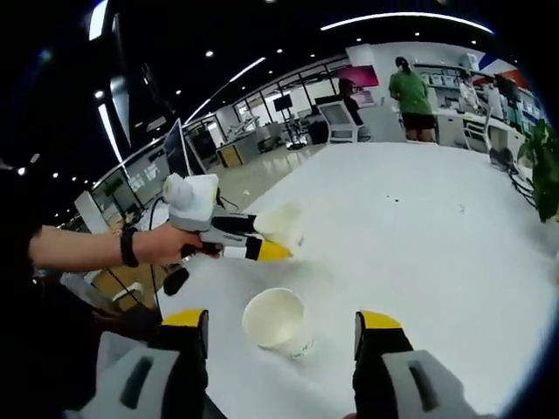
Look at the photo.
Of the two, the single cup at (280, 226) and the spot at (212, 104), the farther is the spot at (212, 104).
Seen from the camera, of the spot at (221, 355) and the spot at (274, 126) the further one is the spot at (274, 126).
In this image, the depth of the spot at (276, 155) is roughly 430 cm.
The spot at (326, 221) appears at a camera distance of 47 cm.
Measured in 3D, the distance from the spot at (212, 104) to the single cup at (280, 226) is 635 cm.
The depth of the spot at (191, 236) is 24 cm.
